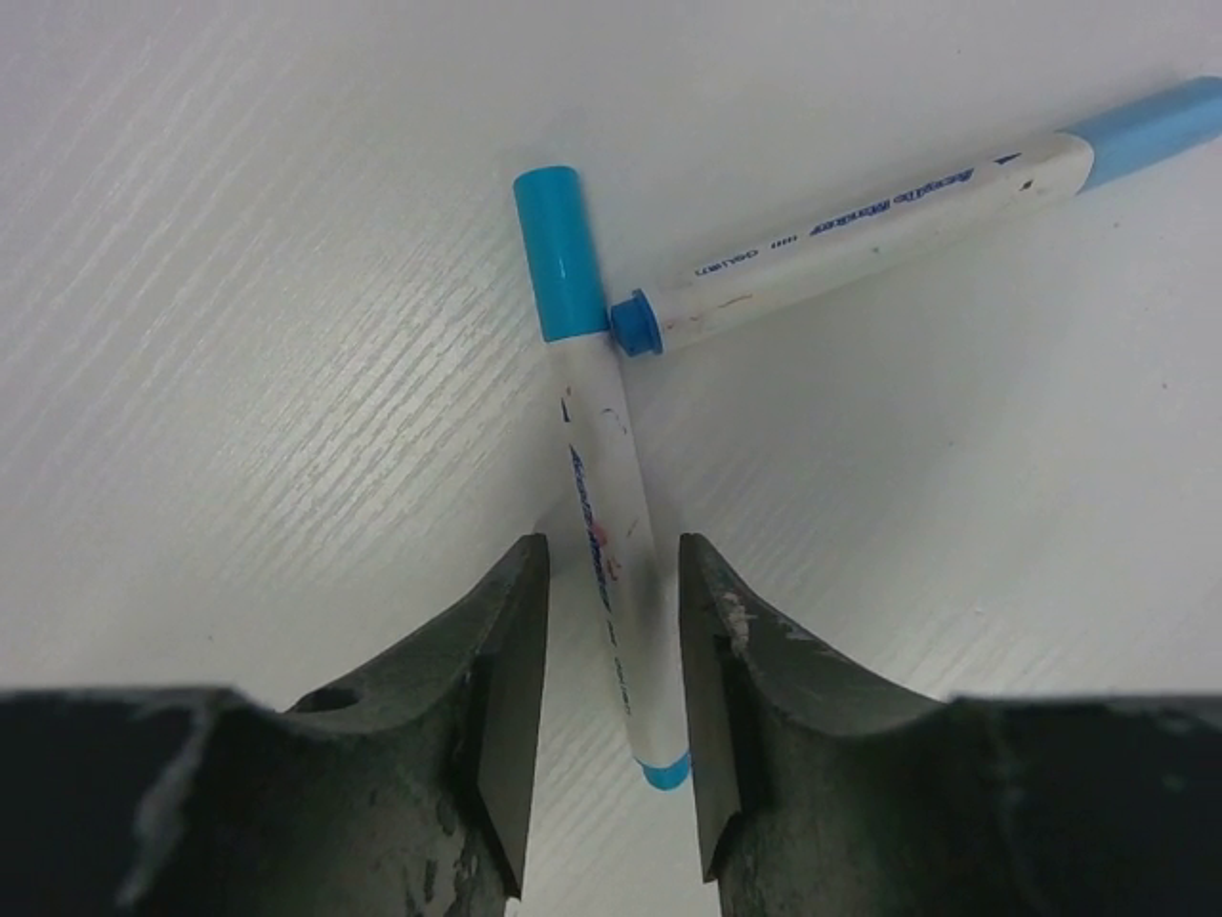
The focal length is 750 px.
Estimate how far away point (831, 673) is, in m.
0.082
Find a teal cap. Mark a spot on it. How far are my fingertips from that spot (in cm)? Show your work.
Where the fingertips would meet: at (610, 553), depth: about 14.9 cm
Teal cap: at (569, 300), depth: about 13.4 cm
Forward = object depth - fingertip depth = 13.4 - 14.9 = -1.5 cm
Right of the fingertips: about -0.7 cm
Down from the fingertips: about -4.7 cm
Total distance = sqrt(forward^2 + right^2 + down^2) = sqrt((-1.5)^2 + (-0.7)^2 + (-4.7)^2) = 5.0 cm
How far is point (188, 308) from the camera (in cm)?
14.1
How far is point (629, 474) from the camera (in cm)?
14.2
